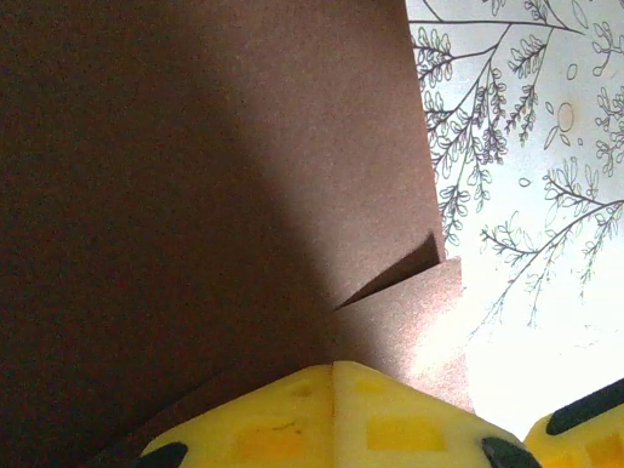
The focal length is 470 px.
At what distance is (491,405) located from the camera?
132 millimetres

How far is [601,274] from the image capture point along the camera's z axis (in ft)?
0.530

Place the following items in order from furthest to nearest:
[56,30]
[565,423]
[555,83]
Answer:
[555,83]
[565,423]
[56,30]

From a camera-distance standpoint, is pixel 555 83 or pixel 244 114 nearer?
pixel 244 114

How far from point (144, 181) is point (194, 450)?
0.039 metres

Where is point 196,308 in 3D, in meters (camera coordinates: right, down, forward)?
(-0.019, 0.012, 0.079)

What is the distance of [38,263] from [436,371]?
9.0 cm

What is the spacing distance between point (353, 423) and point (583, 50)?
0.440 ft

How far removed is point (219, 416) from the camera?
0.240 ft

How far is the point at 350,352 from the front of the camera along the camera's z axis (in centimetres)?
9.9

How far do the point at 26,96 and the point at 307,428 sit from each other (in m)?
0.060

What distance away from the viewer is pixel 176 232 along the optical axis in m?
0.076

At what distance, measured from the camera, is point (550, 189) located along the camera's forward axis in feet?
0.449

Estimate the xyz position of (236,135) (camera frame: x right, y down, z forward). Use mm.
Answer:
(-13, -17, 80)

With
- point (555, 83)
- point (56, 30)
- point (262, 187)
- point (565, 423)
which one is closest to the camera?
point (56, 30)

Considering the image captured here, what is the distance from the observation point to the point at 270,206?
8.5 centimetres

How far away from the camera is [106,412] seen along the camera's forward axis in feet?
0.239

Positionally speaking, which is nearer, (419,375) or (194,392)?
(194,392)

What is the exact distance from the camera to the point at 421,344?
111mm

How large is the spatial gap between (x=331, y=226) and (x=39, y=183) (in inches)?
1.98

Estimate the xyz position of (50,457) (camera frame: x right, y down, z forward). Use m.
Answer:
(-0.037, 0.032, 0.069)

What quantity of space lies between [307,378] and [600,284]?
0.418 feet

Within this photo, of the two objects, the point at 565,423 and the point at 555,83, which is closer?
the point at 565,423
